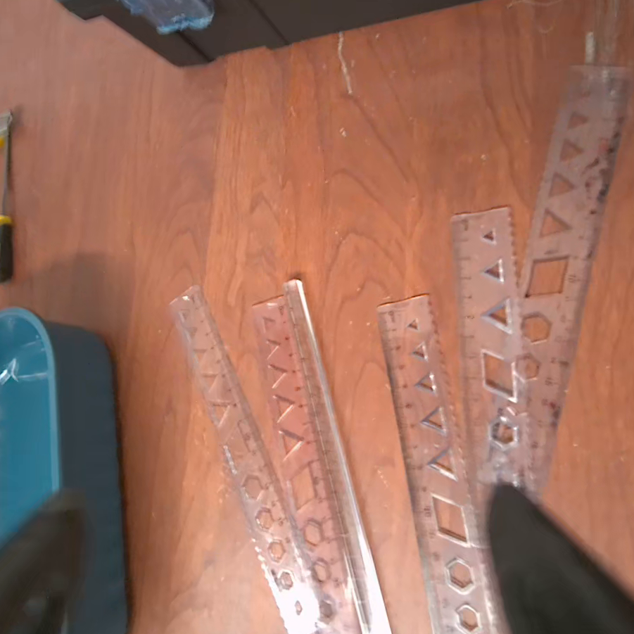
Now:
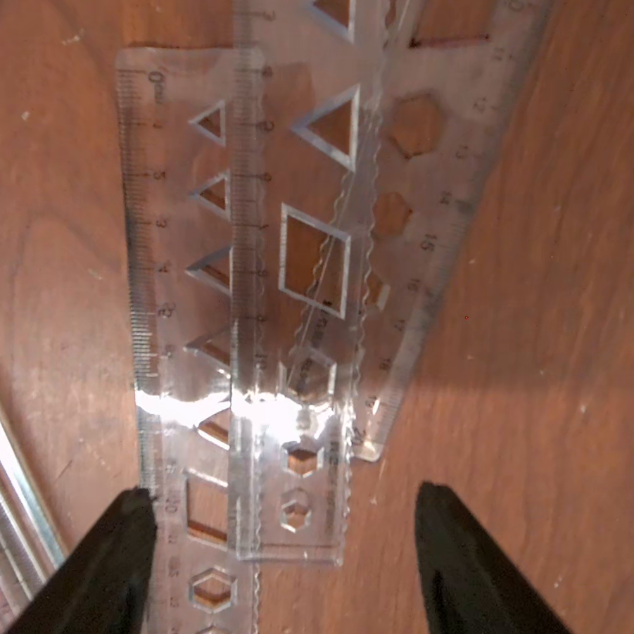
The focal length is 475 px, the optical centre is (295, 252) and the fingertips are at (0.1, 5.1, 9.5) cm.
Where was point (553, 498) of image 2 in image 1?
out of view
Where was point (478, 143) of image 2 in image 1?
[565, 335]
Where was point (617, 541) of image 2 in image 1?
out of view
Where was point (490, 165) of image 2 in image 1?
[572, 345]
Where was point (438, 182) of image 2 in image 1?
[549, 352]
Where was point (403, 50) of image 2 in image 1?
[525, 293]
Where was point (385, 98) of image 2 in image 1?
[520, 312]
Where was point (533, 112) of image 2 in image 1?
[589, 322]
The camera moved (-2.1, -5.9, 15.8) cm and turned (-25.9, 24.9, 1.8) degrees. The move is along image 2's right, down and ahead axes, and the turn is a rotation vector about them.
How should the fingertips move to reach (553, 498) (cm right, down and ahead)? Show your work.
Match in image 1: out of view, so can't triangulate
Depth by eye: about 13.0 cm
Right of the camera: about 7.1 cm
Down from the camera: about 6.3 cm
Offset = (right, down, depth) - fingertips = (7.1, 6.3, 13.0) - (0.1, 5.1, 9.5) = (7.0, 1.2, 3.5) cm
Is that point where the fingertips would close? no
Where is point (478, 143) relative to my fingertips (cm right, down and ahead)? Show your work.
Match in image 1: (565, 335)
Lens distortion: small
Corrected for the turn = (565, 335) rotated by (25.9, -24.9, -1.8) degrees = (334, 111)
Disparity in x = 334 - 478 = -144 px
Pixels from centre = 334 - 295 = 39 px
Depth = (focal length * move right - pixels from centre * move ahead) / disparity = (475 * (-2.1) - 39 * 15.8) / (-144) = (-997.5 - 616.2) / (-144) = -1613.7 / (-144) = 11.2 cm
Right of the camera: about 4.3 cm
Down from the camera: about -2.4 cm
Offset = (right, down, depth) - fingertips = (4.3, -2.4, 11.2) - (0.1, 5.1, 9.5) = (4.2, -7.5, 1.7) cm
Is that point where the fingertips would close? no
